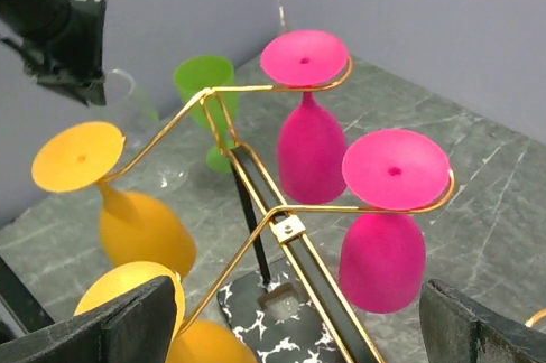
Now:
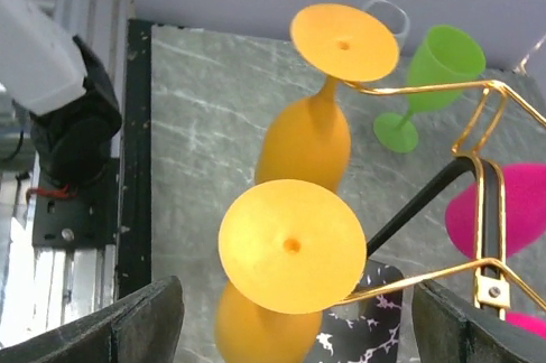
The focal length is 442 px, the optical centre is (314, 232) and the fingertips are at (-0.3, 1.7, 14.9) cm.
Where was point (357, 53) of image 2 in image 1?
[91, 156]
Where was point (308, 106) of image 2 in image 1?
[107, 212]
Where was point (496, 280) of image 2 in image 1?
[286, 220]
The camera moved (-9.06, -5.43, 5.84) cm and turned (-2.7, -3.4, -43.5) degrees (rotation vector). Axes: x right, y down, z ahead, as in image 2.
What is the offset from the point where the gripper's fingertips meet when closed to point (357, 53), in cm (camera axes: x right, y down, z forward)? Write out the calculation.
Same point in image 1: (91, 156)
Lens distortion: small
Without the rotation = (91, 156) rotated by (2.7, 3.4, 43.5) degrees = (236, 15)
Shift in x = 236 − 357 = -121 px
Pixels from centre = 236 − 314 = -78 px
Depth = (focal length × move right − pixels from centre × move ahead) ÷ shift = (442 × (-9.06) − (-78) × 5.84) ÷ (-121) = (-4004.52 − (-455.52)) ÷ (-121) = -3549 ÷ (-121) = 29.3 cm
Right of the camera = (x − centre x) × depth ÷ focal length = (357 − 314) × 29.3 ÷ 442 = 2.9 cm
Down from the camera = (y − centre y) × depth ÷ focal length = (53 − 232) × 29.3 ÷ 442 = -11.9 cm
Offset = (right, down, depth) − fingertips = (2.9, -11.9, 29.3) − (-0.3, 1.7, 14.9) = (3.2, -13.6, 14.4) cm
Is that point where the fingertips would close? no
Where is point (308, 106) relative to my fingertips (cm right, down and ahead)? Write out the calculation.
Same point in image 1: (107, 212)
Lens distortion: small
Without the rotation = (107, 212) rotated by (2.7, 3.4, 43.5) degrees = (210, 67)
Shift in x = 210 − 308 = -98 px
Pixels from centre = 210 − 314 = -104 px
Depth = (focal length × move right − pixels from centre × move ahead) ÷ shift = (442 × (-9.06) − (-104) × 5.84) ÷ (-98) = (-4004.52 − (-607.36)) ÷ (-98) = -3397.16 ÷ (-98) = 34.7 cm
Right of the camera = (x − centre x) × depth ÷ focal length = (308 − 314) × 34.7 ÷ 442 = -0.5 cm
Down from the camera = (y − centre y) × depth ÷ focal length = (106 − 232) × 34.7 ÷ 442 = -9.9 cm
Offset = (right, down, depth) − fingertips = (-0.5, -9.9, 34.7) − (-0.3, 1.7, 14.9) = (-0.2, -11.6, 19.8) cm
Is that point where the fingertips would close? no
